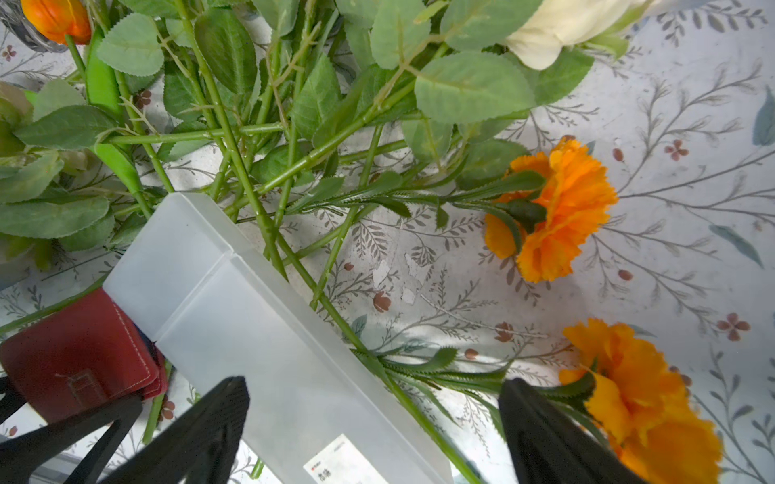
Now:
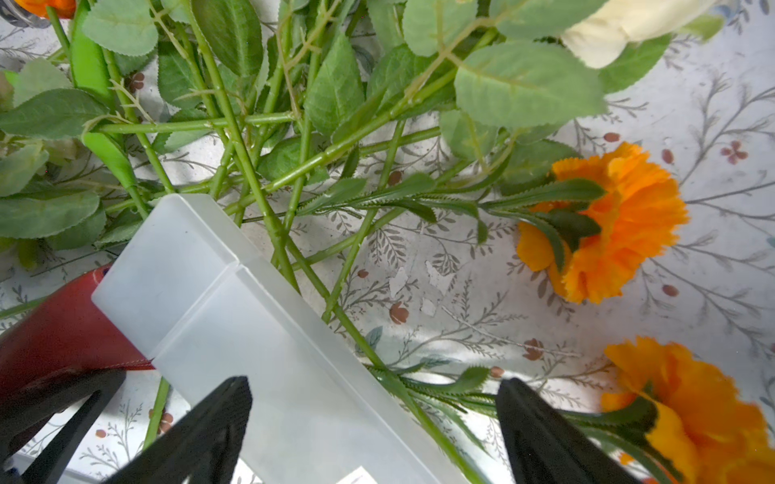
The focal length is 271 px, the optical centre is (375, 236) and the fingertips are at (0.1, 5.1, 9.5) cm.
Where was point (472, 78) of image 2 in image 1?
[428, 84]
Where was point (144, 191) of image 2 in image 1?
[149, 196]
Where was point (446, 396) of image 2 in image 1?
[420, 374]
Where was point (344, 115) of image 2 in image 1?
[325, 123]
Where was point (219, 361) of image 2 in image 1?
[216, 342]
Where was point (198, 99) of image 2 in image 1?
[199, 112]
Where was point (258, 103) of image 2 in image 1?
[251, 115]
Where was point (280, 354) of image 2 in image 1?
[271, 337]
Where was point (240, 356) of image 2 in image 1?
[235, 340]
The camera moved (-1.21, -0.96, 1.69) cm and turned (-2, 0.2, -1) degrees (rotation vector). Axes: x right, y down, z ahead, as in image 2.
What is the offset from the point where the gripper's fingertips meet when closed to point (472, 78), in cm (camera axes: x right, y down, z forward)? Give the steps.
Match in image 1: (428, 84)
Lens distortion: small
Corrected for the turn = (428, 84) rotated by (2, -0.2, 1) degrees = (431, 72)
Disparity in x = 431 − 472 = -41 px
Pixels from centre = 431 − 375 = 56 px
Depth = (focal length × move right − pixels from centre × move ahead) ÷ disparity = (271 × (-1.21) − 56 × 1.69) ÷ (-41) = (-327.91 − 94.64) ÷ (-41) = -422.55 ÷ (-41) = 10.3 cm
Right of the camera ≈ 3.7 cm
Down from the camera ≈ -5.6 cm
Offset = (right, down, depth) − fingertips = (3.7, -5.6, 10.3) − (0.1, 5.1, 9.5) = (3.6, -10.7, 0.8) cm
Is that point where the fingertips would close? no
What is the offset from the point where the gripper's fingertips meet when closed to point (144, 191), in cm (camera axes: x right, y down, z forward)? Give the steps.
Match in image 1: (149, 196)
Lens distortion: small
Corrected for the turn = (149, 196) rotated by (2, -0.2, 1) degrees = (147, 182)
Disparity in y = 182 − 191 = -9 px, too small to triangulate
Depth ≈ 18.3 cm
Right of the camera = (x − centre x) × depth ÷ focal length = (144 − 375) × 18.3 ÷ 271 = -15.6 cm
Down from the camera = (y − centre y) × depth ÷ focal length = (191 − 236) × 18.3 ÷ 271 = -3.0 cm
Offset = (right, down, depth) − fingertips = (-15.6, -3.0, 18.3) − (0.1, 5.1, 9.5) = (-15.7, -8.1, 8.8) cm
Is that point where the fingertips would close? no
